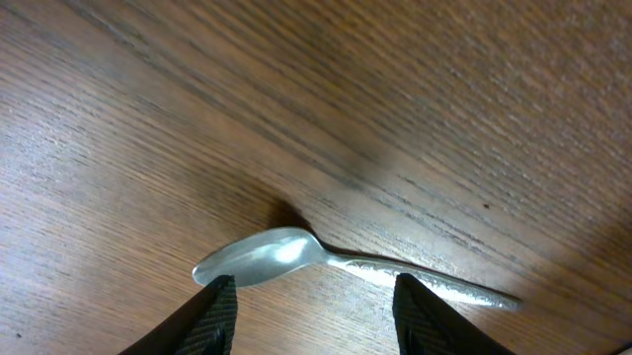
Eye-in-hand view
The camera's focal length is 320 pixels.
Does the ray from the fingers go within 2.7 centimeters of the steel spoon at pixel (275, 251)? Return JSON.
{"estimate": true}
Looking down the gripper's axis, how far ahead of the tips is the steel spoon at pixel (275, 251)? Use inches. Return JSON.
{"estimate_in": 0.9}
